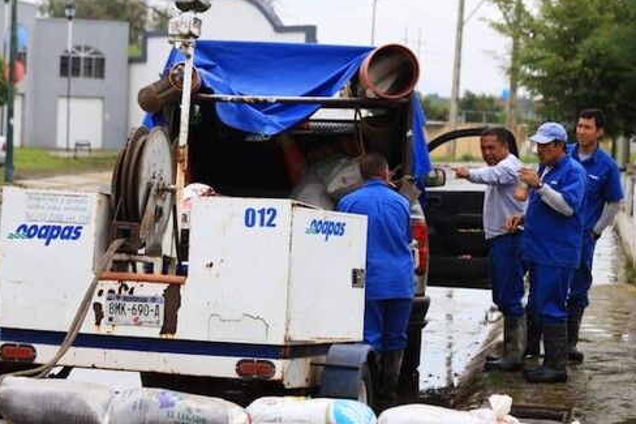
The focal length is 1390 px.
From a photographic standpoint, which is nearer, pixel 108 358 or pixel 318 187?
pixel 108 358

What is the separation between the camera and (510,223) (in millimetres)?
9493

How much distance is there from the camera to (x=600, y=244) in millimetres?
22030

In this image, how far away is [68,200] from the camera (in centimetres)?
717

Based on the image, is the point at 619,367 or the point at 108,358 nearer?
the point at 108,358

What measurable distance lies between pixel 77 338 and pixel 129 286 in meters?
0.41

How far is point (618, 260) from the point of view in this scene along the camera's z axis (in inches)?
750

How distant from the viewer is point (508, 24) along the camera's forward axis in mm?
22591

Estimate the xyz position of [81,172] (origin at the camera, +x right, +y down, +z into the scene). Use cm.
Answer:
(-727, -120, 4265)

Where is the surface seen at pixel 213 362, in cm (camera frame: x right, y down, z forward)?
(-54, 77, 707)

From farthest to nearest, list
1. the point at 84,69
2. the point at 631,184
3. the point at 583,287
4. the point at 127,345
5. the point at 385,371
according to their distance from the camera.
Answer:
the point at 84,69 → the point at 631,184 → the point at 583,287 → the point at 385,371 → the point at 127,345

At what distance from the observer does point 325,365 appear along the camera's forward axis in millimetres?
7209

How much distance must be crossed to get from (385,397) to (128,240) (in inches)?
81.2

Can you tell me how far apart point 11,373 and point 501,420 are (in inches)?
98.1

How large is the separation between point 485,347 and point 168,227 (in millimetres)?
5014

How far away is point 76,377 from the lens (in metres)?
10.1

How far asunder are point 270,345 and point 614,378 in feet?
10.9

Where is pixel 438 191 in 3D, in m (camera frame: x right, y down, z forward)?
(1.01, -0.17, 11.61)

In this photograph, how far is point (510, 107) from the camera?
142 feet

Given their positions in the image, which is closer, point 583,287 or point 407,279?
point 407,279

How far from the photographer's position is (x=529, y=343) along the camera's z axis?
33.7 ft

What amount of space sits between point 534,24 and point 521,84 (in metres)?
1.00

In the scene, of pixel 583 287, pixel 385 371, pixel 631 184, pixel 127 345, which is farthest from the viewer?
pixel 631 184
